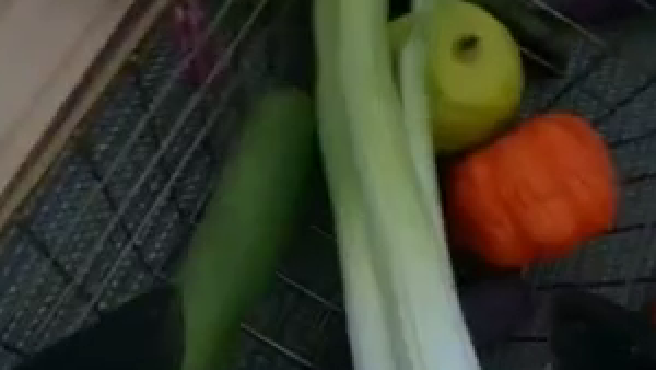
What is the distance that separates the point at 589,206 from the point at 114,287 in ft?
0.668

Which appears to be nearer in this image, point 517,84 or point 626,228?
point 517,84

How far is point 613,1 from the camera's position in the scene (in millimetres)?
410

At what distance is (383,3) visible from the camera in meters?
0.279

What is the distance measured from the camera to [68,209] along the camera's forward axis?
1.012 ft

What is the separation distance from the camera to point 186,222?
320 mm

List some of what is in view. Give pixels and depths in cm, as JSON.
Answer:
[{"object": "cucumber", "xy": [246, 230], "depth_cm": 27.5}, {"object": "leek", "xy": [410, 307], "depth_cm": 24.1}]

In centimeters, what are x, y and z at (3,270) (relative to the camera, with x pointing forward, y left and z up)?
(29.3, 13.7, -3.6)

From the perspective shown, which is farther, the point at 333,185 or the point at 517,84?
the point at 517,84

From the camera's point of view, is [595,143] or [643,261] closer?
[595,143]

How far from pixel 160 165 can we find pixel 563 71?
22.5 centimetres

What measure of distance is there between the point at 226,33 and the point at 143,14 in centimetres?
4.1

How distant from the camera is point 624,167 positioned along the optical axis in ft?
1.291

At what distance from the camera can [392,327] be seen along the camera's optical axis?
24.3 centimetres

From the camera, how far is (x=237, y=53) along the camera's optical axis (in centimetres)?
35.3

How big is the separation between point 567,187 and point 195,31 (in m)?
0.165

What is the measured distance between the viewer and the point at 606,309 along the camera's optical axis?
3.86 inches

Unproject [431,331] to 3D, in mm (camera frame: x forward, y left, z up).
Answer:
(236, -35, -49)
